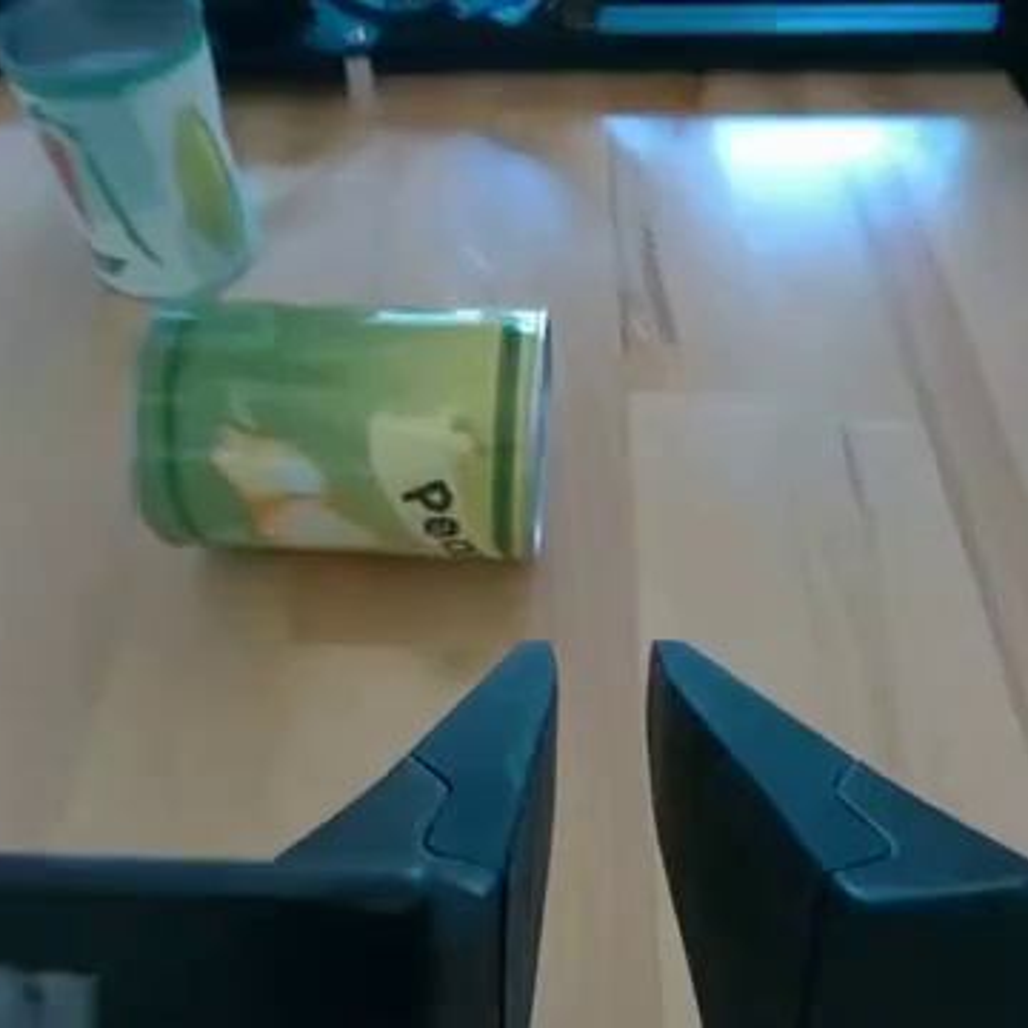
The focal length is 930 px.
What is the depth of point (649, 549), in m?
0.266
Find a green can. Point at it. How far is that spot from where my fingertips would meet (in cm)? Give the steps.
Where the fingertips would meet: at (596, 685), depth ≈ 11.0 cm
Green can: at (341, 424), depth ≈ 21.1 cm
Forward = object depth − fingertip depth = 21.1 − 11.0 = 10.1 cm
Right of the fingertips ≈ -4.9 cm
Down from the fingertips ≈ -4.2 cm
Total distance = √(forward² + right² + down²) = √(10.1² + (-4.9)² + (-4.2)²) = 12.0 cm
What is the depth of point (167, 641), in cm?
25.3
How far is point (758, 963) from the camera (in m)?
0.070
